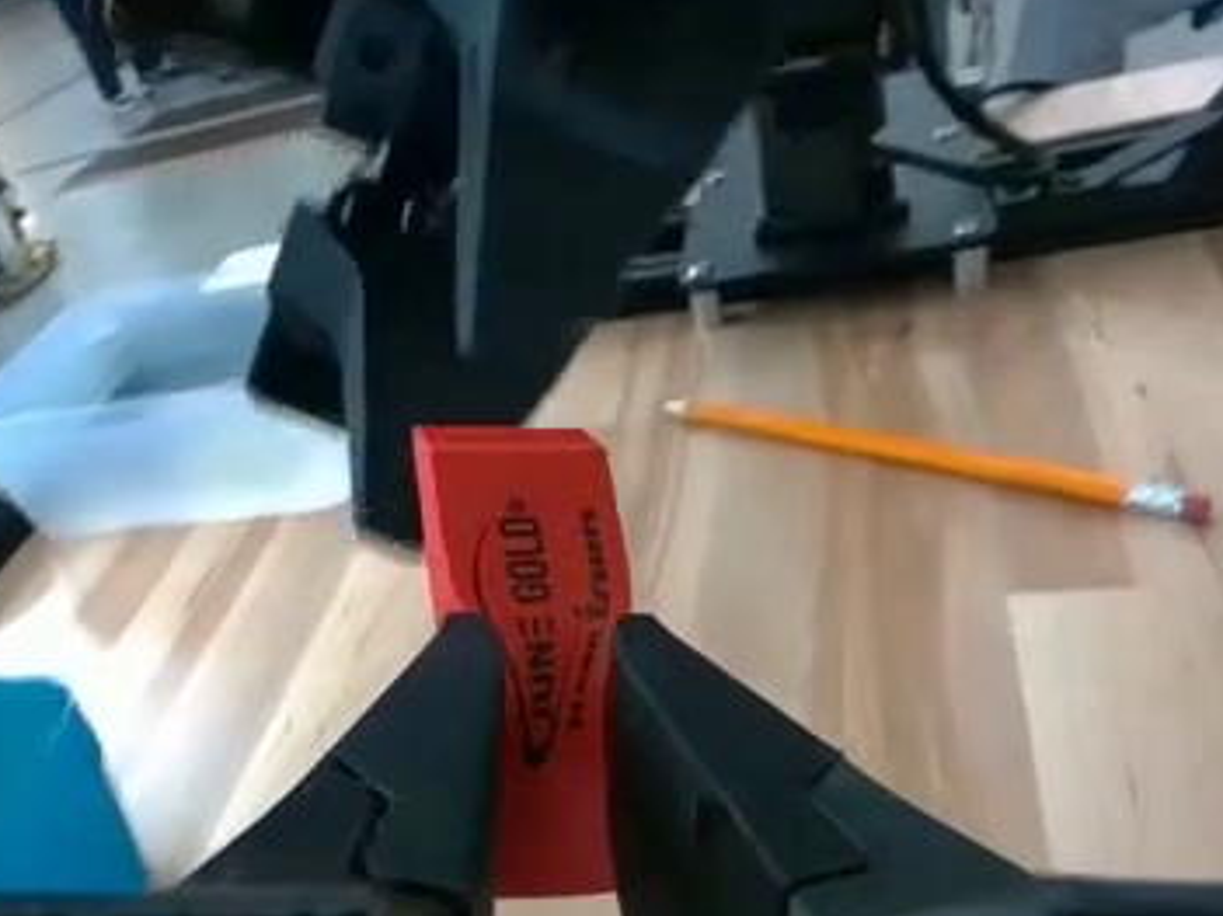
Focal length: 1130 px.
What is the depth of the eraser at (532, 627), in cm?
11.2
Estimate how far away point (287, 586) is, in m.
0.432
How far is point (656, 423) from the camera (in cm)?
44.7
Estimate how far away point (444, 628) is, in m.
0.101
